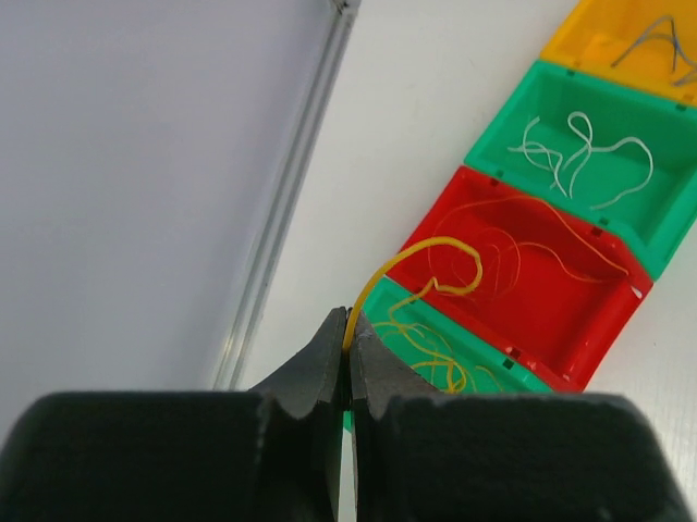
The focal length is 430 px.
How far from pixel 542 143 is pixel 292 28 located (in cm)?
35.6

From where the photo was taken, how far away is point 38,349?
330 millimetres

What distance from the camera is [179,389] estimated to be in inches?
18.86

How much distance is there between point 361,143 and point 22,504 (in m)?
0.52

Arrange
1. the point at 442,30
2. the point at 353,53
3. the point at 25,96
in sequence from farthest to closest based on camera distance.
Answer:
the point at 353,53 > the point at 442,30 > the point at 25,96

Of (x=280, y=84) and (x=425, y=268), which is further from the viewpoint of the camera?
(x=280, y=84)

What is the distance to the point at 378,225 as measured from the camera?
0.48m

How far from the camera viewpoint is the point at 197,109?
439 millimetres

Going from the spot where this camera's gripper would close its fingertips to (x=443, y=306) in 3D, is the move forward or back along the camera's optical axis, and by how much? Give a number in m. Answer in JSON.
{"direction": "forward", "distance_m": 0.203}

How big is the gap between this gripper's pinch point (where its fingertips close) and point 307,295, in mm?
331

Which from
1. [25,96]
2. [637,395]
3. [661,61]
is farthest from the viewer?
[661,61]

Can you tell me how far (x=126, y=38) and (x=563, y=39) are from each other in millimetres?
388

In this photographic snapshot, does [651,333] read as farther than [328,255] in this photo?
No

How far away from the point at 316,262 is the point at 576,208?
26.8 centimetres

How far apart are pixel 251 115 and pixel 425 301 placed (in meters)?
0.33

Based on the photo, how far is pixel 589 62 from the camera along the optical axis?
372 mm

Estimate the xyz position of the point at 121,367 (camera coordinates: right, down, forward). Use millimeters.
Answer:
(-220, 95, 406)

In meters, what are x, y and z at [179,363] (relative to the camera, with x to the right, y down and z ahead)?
(-0.191, 0.107, 0.474)

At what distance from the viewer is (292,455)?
46 mm

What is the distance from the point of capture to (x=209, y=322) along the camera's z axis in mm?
509

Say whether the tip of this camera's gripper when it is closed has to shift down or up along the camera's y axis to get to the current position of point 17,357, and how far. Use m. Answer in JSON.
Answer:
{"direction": "down", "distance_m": 0.050}

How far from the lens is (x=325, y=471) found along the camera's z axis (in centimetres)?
5.6

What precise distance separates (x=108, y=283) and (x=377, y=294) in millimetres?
239

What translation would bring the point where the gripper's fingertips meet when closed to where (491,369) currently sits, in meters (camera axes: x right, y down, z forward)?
(0.112, 0.063, 0.185)

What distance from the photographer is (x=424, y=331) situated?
1.238 ft

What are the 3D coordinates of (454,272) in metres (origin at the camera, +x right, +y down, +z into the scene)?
(0.104, 0.005, 0.427)

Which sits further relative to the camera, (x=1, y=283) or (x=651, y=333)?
(x=651, y=333)
